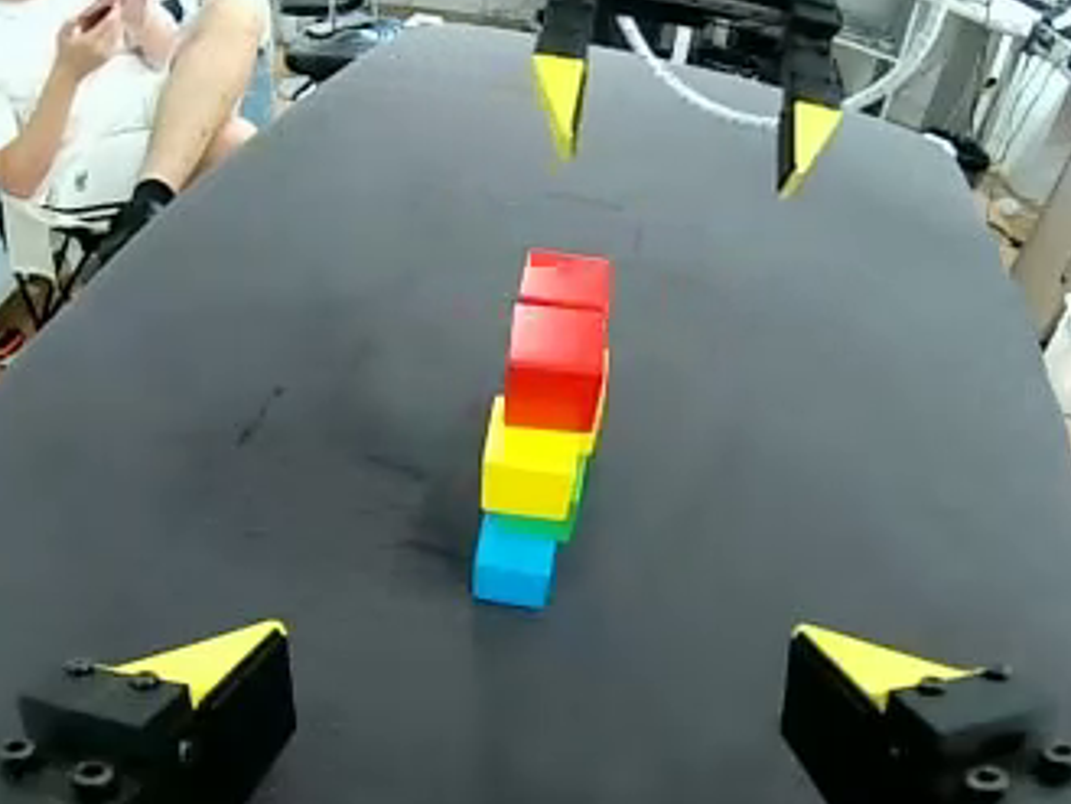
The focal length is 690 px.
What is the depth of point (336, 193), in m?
0.48
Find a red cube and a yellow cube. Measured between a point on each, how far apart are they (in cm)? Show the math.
Red cube: pixel (558, 340), depth: about 21.9 cm
Yellow cube: pixel (528, 467), depth: about 22.0 cm
Offset in the image plane: about 4.2 cm
Depth offset = 22.0 - 21.9 = 0.1 cm
Total distance = sqrt(offset in the image plane^2 + depth offset^2) = sqrt(4.2^2 + 0.1^2) = 4.2 cm
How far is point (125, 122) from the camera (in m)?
1.02
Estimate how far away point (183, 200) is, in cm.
46.7
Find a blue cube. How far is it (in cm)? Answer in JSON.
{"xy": [515, 558], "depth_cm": 26.1}
